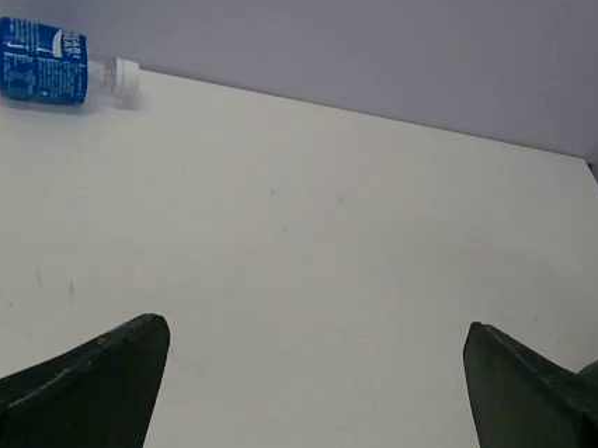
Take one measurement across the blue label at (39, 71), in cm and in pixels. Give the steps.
Physical size ≈ 6.4 cm
Edge pixels: (36, 100), (46, 25)
Size in pixels = √((46 − 36)² + (100 − 25)²) = 76 px
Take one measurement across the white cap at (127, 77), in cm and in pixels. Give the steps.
Physical size ≈ 3.2 cm
Edge pixels: (125, 96), (129, 61)
Size in pixels = √((129 − 125)² + (96 − 61)²) = 35 px
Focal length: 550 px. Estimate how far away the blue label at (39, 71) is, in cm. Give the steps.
Distance = focal length × physical size / size in pixels = 550 × 6.4 / 76 = 46.3 cm
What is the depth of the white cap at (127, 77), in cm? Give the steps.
Distance = focal length × physical size / size in pixels = 550 × 3.2 / 35 = 50.3 cm
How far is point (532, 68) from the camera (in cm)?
71.7
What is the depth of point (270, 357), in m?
0.48
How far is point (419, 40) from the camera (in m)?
0.63
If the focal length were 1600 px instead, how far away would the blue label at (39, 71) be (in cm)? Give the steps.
Distance = focal length × physical size / size in pixels = 1600 × 6.4 / 76 = 134.7 cm
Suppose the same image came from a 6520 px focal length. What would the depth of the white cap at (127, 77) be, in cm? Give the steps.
Distance = focal length × physical size / size in pixels = 6520 × 3.2 / 35 = 596.1 cm
